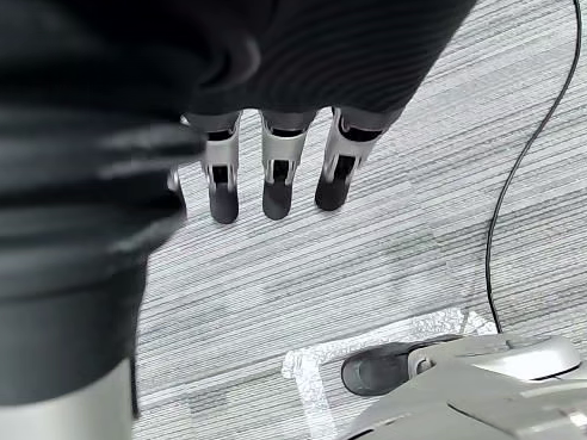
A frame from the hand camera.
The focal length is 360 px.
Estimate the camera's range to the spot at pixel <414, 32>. It's roughly 7.1 cm from the lens.
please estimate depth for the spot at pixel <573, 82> About 55.4 cm.
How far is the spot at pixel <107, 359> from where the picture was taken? About 5.9 cm from the camera.
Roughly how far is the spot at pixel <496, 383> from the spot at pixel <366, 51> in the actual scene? Looks like 17.6 cm.
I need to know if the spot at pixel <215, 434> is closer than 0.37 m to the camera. no
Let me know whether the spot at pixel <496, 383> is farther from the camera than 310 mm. no
